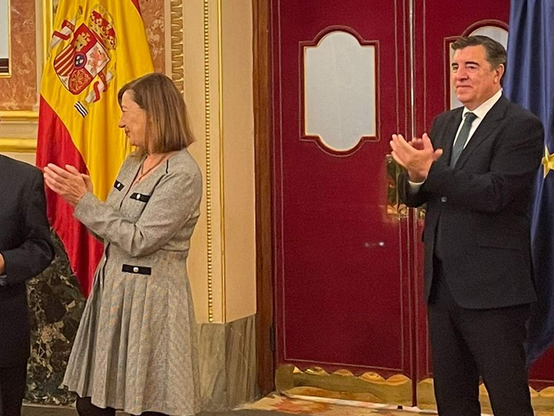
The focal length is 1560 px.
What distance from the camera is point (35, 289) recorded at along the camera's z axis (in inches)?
291

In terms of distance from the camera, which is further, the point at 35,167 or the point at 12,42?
the point at 12,42

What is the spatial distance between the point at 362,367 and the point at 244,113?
133 cm

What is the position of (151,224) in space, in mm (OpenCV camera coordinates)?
(-400, 55, 4966)

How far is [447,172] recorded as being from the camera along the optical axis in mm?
5261

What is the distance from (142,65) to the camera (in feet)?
22.8

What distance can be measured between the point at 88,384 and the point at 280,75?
9.18 ft

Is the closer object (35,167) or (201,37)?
(35,167)

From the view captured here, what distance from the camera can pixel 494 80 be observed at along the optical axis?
5.42 m

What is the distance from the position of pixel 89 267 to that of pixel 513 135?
2.30m

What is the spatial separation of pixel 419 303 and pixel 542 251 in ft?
4.54

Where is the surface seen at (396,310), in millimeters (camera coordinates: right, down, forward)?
(558, 478, 7428)

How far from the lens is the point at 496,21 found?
7.11 metres

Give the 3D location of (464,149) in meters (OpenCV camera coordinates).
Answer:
(0.64, -0.20, 5.42)

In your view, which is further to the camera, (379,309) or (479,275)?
(379,309)

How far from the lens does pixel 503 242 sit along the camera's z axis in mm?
5340

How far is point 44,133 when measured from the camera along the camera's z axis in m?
7.01

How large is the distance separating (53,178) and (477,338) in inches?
61.2

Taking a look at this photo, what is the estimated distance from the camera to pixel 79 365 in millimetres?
5111

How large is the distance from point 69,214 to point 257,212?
1043 millimetres

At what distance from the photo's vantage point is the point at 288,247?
7608 millimetres
